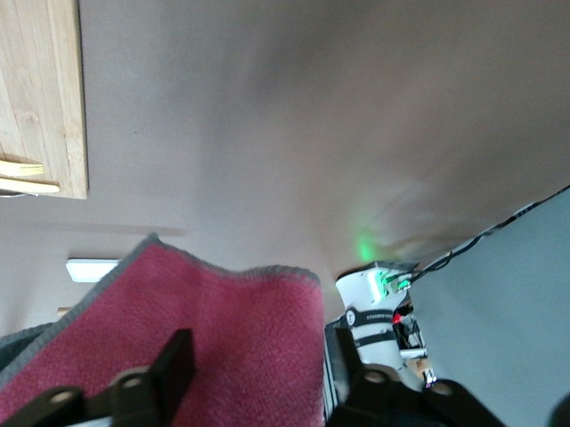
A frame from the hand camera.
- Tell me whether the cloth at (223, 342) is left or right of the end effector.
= left
